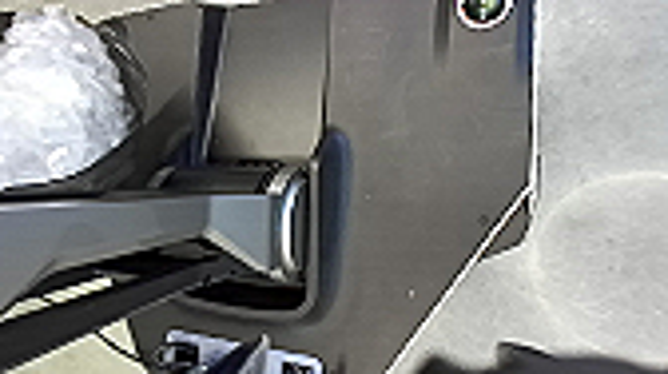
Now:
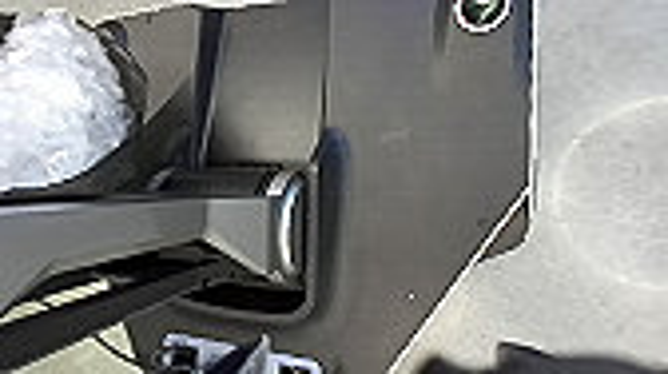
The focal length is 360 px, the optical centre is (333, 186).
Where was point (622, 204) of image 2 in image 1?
[584, 293]
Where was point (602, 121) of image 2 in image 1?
[596, 211]
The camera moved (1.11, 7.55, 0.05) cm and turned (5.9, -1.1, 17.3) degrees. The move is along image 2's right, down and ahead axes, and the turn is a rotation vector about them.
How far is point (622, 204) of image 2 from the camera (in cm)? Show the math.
Same point in image 1: (584, 293)
Lens distortion: small
Corrected for the turn = (584, 293) rotated by (-5.9, 1.1, -17.3) degrees = (628, 251)
Disparity in y = 251 − 204 = 47 px
Pixels from centre = 251 − 186 = 65 px
Depth = (focal length × move down − pixels from centre × move ahead) / disparity = (360 × 7.55 − 65 × 0.05) / 47 = (2718 − 3.25) / 47 = 2714.75 / 47 = 57.8 cm
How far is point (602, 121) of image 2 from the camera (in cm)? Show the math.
Same point in image 1: (596, 211)
Lens distortion: small
Corrected for the turn = (596, 211) rotated by (-5.9, 1.1, -17.3) degrees = (608, 167)
Disparity in y = 167 − 121 = 46 px
Pixels from centre = 167 − 186 = -19 px
Depth = (focal length × move down − pixels from centre × move ahead) / disparity = (360 × 7.55 − (-19) × 0.05) / 46 = (2718 − (-0.95)) / 46 = 2718.95 / 46 = 59.1 cm
